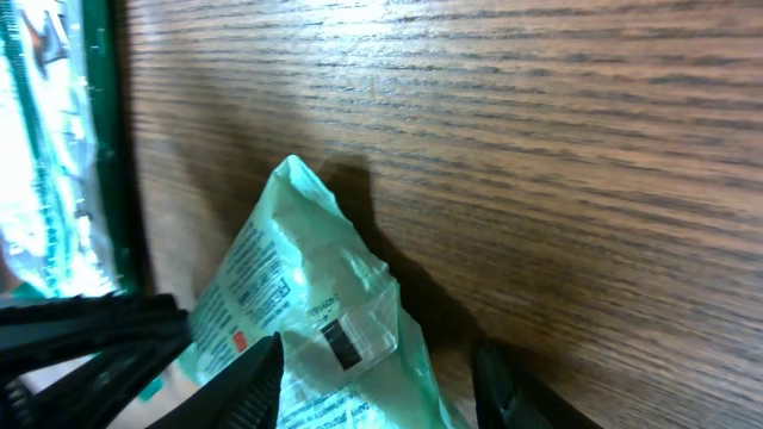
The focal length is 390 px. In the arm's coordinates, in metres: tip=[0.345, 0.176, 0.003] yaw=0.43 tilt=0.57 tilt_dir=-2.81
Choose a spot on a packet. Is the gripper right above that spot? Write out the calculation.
Packet: pixel (303, 285)
Going straight down, the gripper lands at: (377, 355)
Error right in the image ≈ -0.016 m
Error up in the image ≈ 0.018 m
Image right, in the arm's axes = (cos(yaw), sin(yaw)) = (cos(0.43), sin(0.43)) = (0.909, 0.417)
Image up, in the arm's axes = (-sin(yaw), cos(yaw)) = (-0.417, 0.909)
Move = error right × image right + error up × image up = -0.016 × (0.909, 0.417) + 0.018 × (-0.417, 0.909) = (-0.022, 0.010) m
Target = tip + move = (0.345, 0.176) + (-0.022, 0.010) = (0.323, 0.186) m
Distance to move = √((-0.022)² + 0.010²) = 0.024 m
Lined up (within 0.02 m)? 0.024 ≥ 0.02, so no
